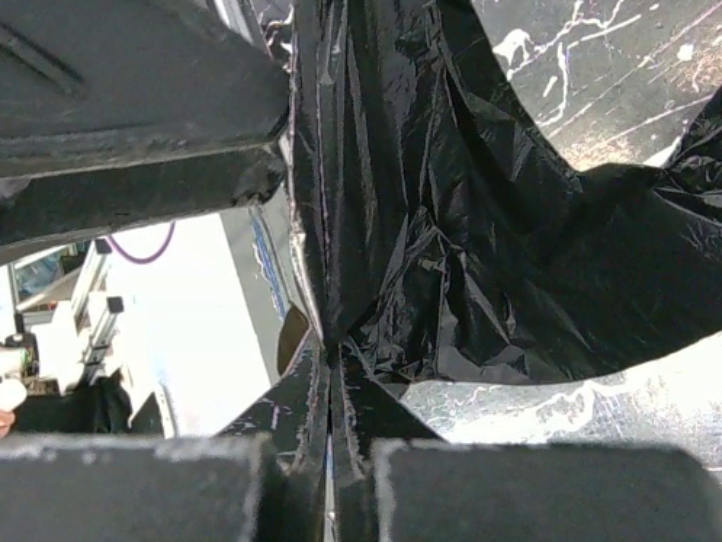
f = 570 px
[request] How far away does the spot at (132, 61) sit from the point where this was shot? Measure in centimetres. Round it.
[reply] Looks like 9 centimetres.
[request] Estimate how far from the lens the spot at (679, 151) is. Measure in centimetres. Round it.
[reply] It's about 25 centimetres away.
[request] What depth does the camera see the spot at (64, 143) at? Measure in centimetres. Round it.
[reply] That's 9 centimetres.
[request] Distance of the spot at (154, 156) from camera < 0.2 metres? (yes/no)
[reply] Yes.
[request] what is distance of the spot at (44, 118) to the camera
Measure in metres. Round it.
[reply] The depth is 0.09 metres.
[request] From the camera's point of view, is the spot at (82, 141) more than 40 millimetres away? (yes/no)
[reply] Yes.
